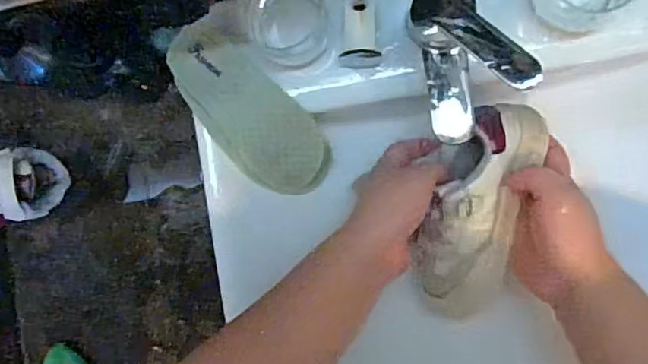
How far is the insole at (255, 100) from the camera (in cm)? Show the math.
Opposite edges: (173, 40), (317, 184)
True size ≈ 19.2 cm
Apparent size = √((317 − 173)² + (184 − 40)²) = 204 px
Focal length ≈ 590 px
Distance from the camera = focal length × true size ÷ apparent size = 590 × 19.2 ÷ 204 = 55.5 cm
